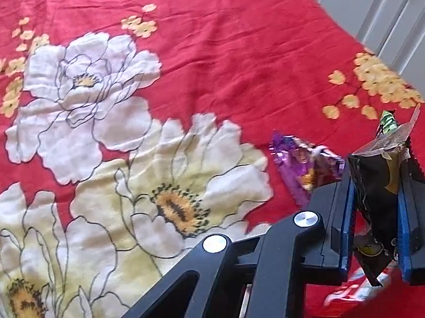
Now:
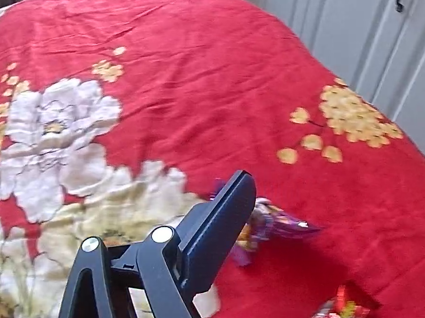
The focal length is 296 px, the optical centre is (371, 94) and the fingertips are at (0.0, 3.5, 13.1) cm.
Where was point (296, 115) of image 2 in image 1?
[334, 77]
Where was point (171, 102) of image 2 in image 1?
[214, 58]
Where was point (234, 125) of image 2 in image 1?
[279, 82]
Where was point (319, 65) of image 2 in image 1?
[348, 34]
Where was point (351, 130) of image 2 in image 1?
[384, 92]
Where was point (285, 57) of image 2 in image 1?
[317, 24]
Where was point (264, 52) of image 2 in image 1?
[298, 18]
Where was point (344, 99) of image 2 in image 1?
[375, 65]
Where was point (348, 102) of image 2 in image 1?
[379, 68]
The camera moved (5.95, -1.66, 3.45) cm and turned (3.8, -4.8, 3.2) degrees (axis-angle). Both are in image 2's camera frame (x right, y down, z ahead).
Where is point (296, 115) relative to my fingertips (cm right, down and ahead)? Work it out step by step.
Same point in image 1: (334, 77)
Lens distortion: small
With the camera's turn undone = (334, 77) rotated by (-3.8, 4.8, -3.2) degrees = (359, 98)
Parallax in x = 359 - 296 = 63 px
Pixels from centre = 359 - 371 = -12 px
Depth = (focal length · move right - pixels from centre · move ahead) / parallax = (296 · 5.95 - (-12) · 3.45) / 63 = (1761.2 - (-41.4)) / 63 = 1802.6 / 63 = 28.6 cm
Right of the camera ≈ -7.5 cm
Down from the camera ≈ 2.1 cm
From the fingertips = (right, down, depth) - fingertips = (-7.5, 2.1, 28.6) - (0.0, 3.5, 13.1) = (-7.5, -1.4, 15.5) cm
Is that point where the fingertips would close? no
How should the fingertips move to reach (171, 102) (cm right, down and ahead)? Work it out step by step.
Same point in image 1: (214, 58)
Lens distortion: too large to triangulate
Depth ≈ 23.5 cm
Right of the camera ≈ -19.1 cm
Down from the camera ≈ 0.8 cm
From the fingertips = (right, down, depth) - fingertips = (-19.1, 0.8, 23.5) - (0.0, 3.5, 13.1) = (-19.1, -2.7, 10.4) cm
Is that point where the fingertips would close? no
